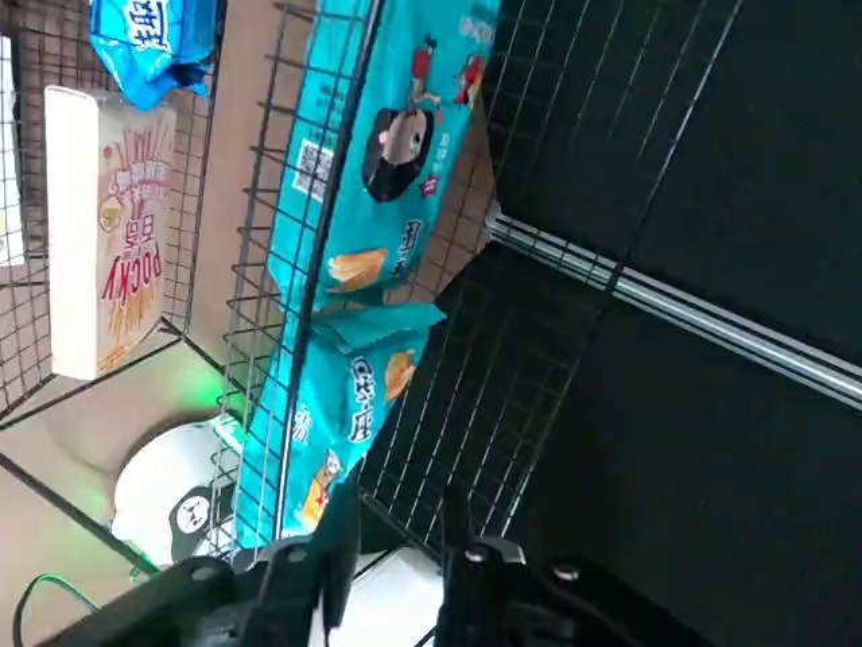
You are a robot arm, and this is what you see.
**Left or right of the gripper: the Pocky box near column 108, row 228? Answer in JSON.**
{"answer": "left"}

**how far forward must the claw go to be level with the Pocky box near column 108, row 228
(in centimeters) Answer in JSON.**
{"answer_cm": 13}

